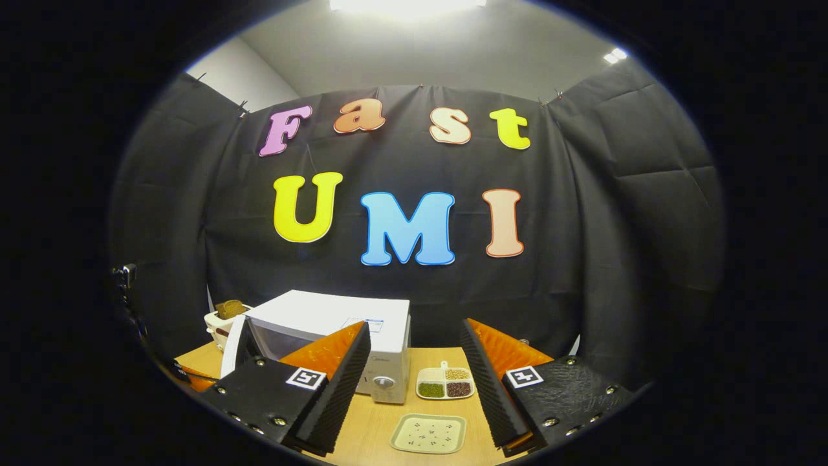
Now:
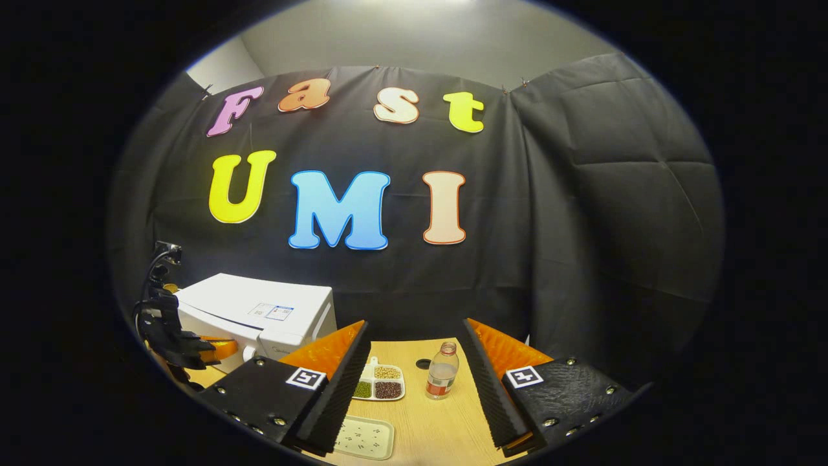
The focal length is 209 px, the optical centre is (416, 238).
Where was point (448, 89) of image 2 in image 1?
[492, 106]
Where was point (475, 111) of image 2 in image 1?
[520, 127]
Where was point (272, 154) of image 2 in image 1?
[338, 176]
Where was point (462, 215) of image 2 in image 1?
[520, 229]
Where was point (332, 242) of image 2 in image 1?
[404, 259]
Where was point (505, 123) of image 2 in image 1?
[548, 137]
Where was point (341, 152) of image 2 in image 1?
[405, 173]
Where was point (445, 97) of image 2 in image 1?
[491, 115]
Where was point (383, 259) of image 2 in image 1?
[451, 273]
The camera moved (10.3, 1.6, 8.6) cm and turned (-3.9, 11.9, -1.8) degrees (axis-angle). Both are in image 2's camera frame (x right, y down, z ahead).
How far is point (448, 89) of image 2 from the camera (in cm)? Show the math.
Same point in image 1: (492, 106)
Lens distortion: too large to triangulate
Depth by eye ≈ 94.6 cm
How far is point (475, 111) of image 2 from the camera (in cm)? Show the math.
Same point in image 1: (520, 127)
Lens distortion: too large to triangulate
Depth by eye ≈ 99.0 cm
